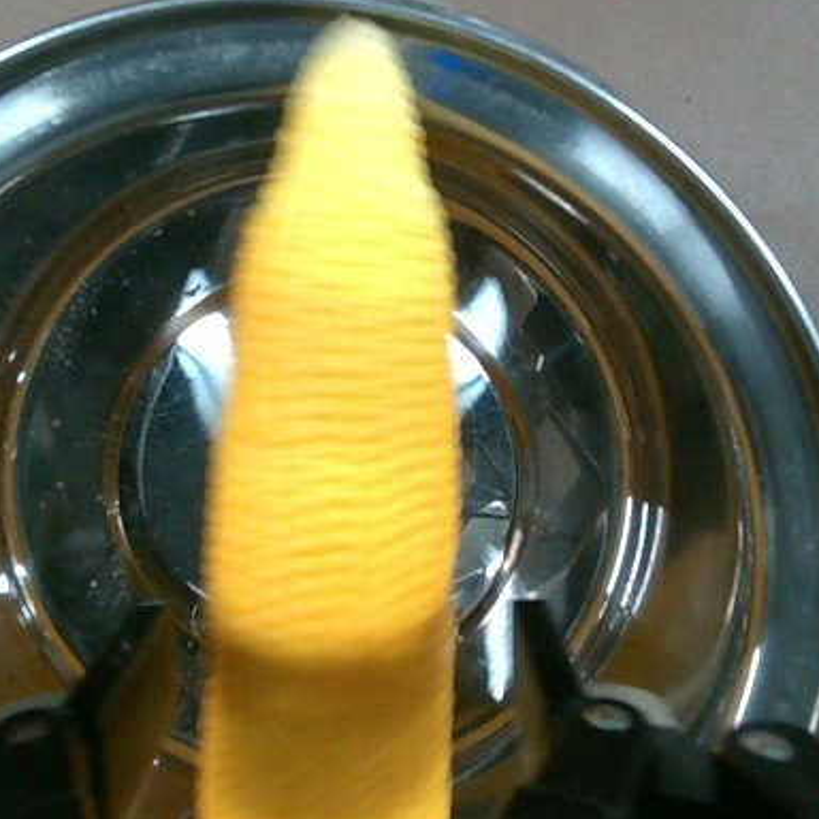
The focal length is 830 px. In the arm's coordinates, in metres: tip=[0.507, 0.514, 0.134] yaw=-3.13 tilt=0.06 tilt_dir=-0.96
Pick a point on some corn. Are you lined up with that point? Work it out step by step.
Corn: pixel (333, 436)
Spot straight below the gripper: (343, 632)
Offset right in the image ≈ 0.001 m
Offset up in the image ≈ 0.043 m
Image right, in the arm's axes = (cos(yaw), sin(yaw)) = (cos(-3.13), sin(-3.13)) = (-1.000, -0.012)
Image up, in the arm's axes = (-sin(yaw), cos(yaw)) = (0.012, -1.000)
Move = offset right × image right + offset up × image up = 0.001 × (-1.000, -0.012) + 0.043 × (0.012, -1.000) = (0.000, -0.043) m
Target = tip + move = (0.507, 0.514) + (0.000, -0.043) = (0.507, 0.471) m
Length of the move = √(0.000² + (-0.043)²) = 0.043 m
Lined up (within 0.02 m)? 0.043 ≥ 0.02, so no
